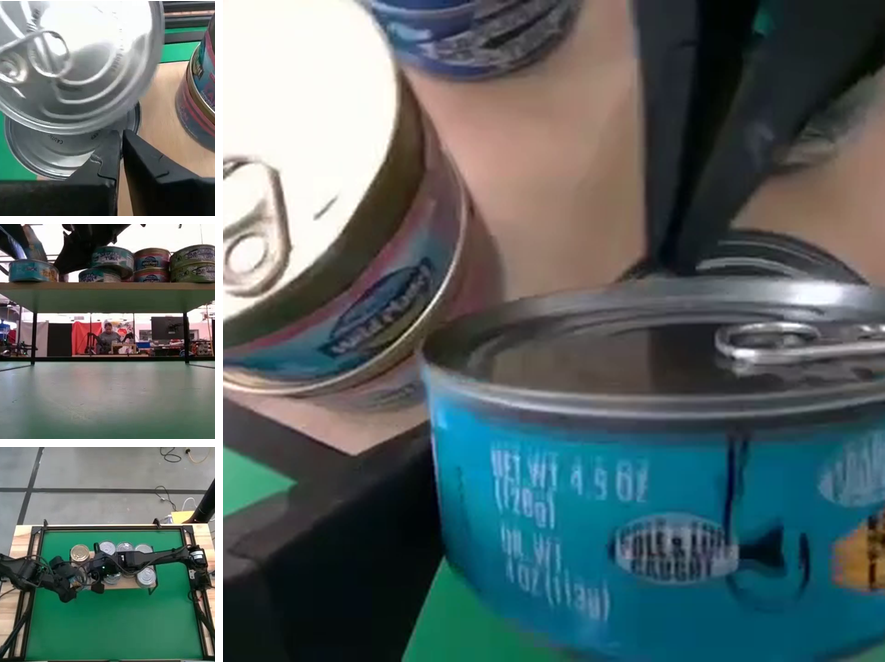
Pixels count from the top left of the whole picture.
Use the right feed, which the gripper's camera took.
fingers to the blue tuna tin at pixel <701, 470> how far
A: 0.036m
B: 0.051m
B
